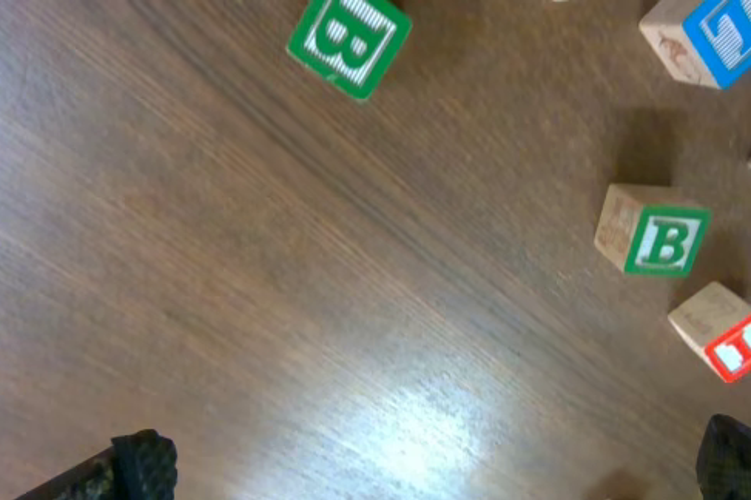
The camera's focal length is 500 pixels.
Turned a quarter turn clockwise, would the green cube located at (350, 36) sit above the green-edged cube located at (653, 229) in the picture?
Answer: yes
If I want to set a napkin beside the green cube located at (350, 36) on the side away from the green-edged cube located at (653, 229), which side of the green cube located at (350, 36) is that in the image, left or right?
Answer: left
